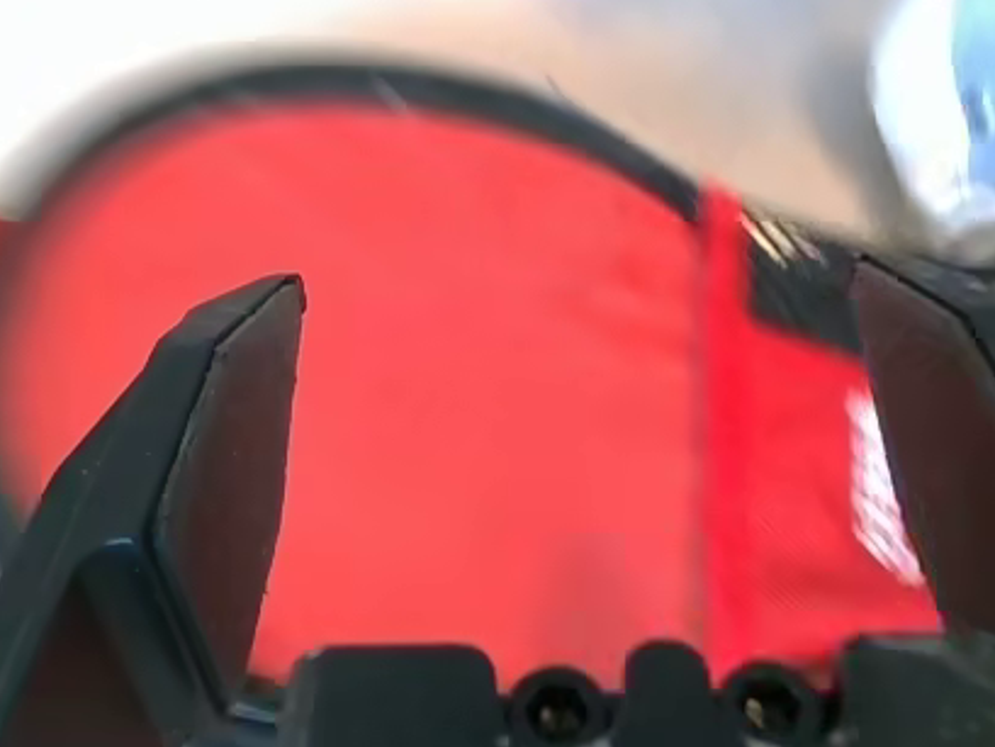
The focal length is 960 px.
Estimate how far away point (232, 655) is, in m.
0.09
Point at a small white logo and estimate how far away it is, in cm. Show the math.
Pixel: (879, 517)
Opposite edges: (847, 408), (895, 574)
Apparent size = sqrt((895 - 847)^2 + (574 - 408)^2) = 173 px
Physical size: about 3.7 cm
Depth = focal length * physical size / apparent size = 960 * 3.7 / 173 = 20.5 cm
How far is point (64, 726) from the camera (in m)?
0.07
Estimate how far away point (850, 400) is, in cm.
21.6
